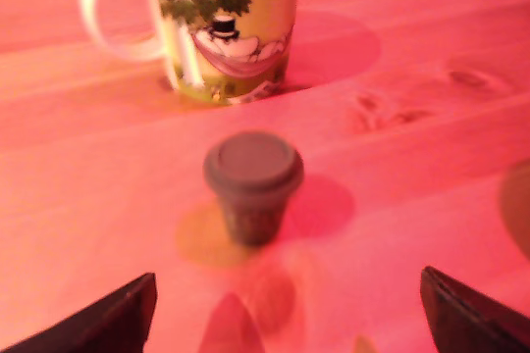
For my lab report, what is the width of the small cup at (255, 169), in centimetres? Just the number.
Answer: 3.1
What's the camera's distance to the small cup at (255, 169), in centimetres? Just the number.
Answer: 15.1
